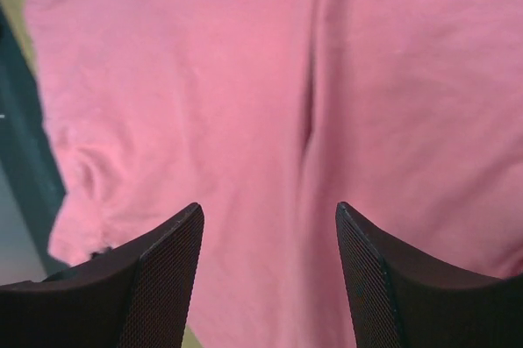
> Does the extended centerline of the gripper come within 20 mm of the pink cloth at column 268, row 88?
no
